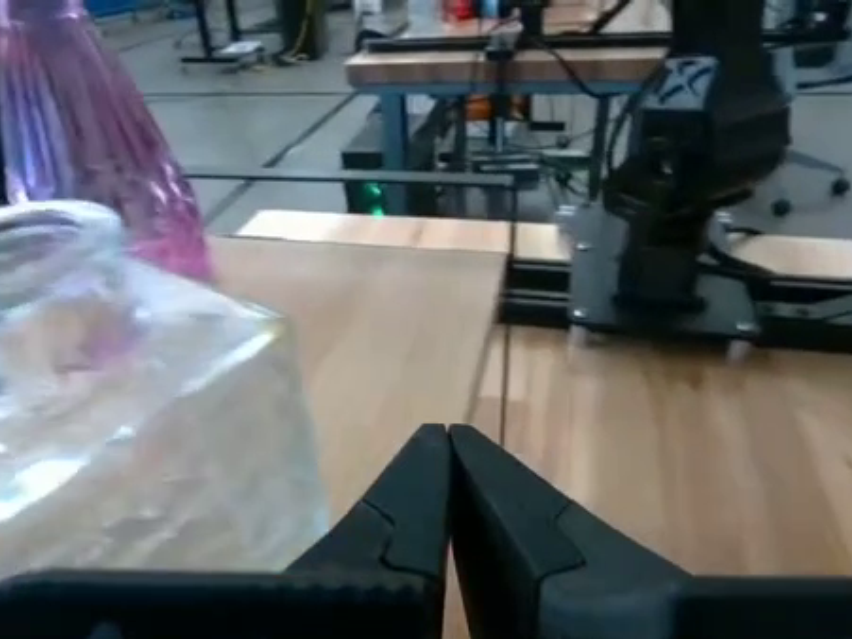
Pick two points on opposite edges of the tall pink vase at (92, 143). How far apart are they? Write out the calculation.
Actual span ≈ 5.6 cm
Edges: (8, 189), (148, 114)
Span in the image = √((148 − 8)² + (189 − 114)²) = 159 px
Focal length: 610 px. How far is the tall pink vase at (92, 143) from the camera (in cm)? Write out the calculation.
Distance = focal length × actual span / span in the image = 610 × 5.6 / 159 = 21.5 cm
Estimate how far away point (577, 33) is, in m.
1.399
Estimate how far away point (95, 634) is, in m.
0.035
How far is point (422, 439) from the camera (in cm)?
9.7
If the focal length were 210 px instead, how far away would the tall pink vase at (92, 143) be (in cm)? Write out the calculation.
Distance = focal length × actual span / span in the image = 210 × 5.6 / 159 = 7.4 cm
